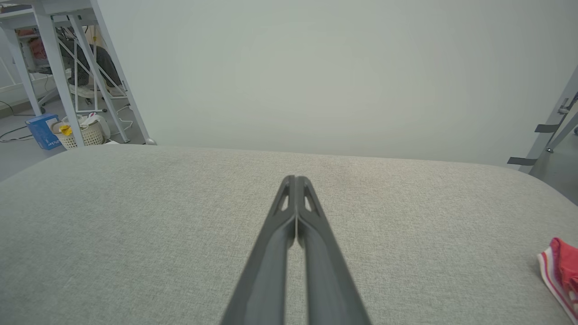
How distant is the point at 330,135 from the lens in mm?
552

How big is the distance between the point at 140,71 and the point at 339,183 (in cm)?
60.0

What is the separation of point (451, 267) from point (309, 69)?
16.73 inches

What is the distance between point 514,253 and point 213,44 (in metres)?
0.620

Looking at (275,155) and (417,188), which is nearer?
(417,188)

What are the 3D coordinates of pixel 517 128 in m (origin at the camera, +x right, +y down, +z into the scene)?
(0.504, -0.069, 0.467)

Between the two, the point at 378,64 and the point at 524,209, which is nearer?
the point at 524,209

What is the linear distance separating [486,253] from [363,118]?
35.0 cm

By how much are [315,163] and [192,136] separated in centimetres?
44.1

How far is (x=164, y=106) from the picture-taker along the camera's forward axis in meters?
0.626

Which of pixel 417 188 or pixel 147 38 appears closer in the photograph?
pixel 417 188

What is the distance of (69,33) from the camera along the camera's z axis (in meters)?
1.540

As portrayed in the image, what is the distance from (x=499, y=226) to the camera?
258 millimetres

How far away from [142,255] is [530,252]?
427mm

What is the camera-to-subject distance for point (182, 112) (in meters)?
0.623

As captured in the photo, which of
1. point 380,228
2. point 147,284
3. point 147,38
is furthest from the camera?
point 147,38

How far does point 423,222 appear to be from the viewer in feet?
0.869

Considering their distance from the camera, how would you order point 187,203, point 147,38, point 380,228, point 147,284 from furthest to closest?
point 147,38 > point 187,203 > point 380,228 > point 147,284

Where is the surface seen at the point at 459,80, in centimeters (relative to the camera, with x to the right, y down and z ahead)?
(34.4, -16.1, 43.5)

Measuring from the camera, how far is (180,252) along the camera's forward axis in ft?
0.796

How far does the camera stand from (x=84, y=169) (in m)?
0.393

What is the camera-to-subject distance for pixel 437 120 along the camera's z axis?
48.7 cm

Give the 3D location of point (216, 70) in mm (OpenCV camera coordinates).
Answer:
(-175, -219, 537)
